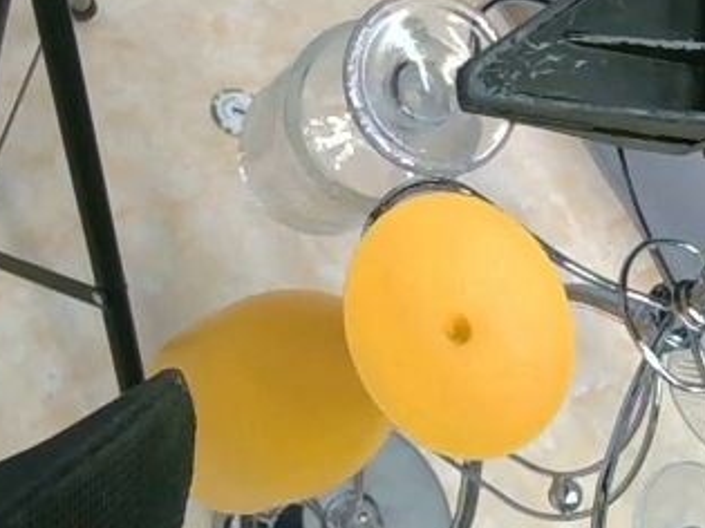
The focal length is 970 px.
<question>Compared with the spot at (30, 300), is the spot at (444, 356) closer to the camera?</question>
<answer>Yep</answer>
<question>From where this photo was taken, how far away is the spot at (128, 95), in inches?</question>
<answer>26.4 in</answer>
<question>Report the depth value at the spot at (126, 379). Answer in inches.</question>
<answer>18.6 in</answer>
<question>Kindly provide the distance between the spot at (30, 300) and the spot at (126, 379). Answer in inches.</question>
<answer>5.4 in</answer>
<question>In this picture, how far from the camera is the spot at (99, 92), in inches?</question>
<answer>26.2 in</answer>
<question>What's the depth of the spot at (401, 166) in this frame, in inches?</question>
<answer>11.4 in</answer>
